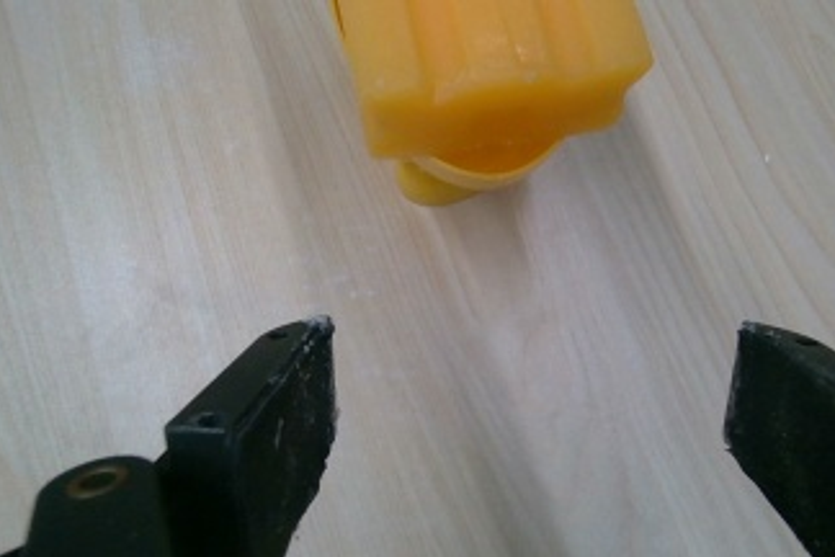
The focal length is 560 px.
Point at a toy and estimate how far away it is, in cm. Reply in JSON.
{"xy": [498, 78], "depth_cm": 12.6}
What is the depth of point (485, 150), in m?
0.151
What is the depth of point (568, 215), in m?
0.215
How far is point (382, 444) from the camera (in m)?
0.187
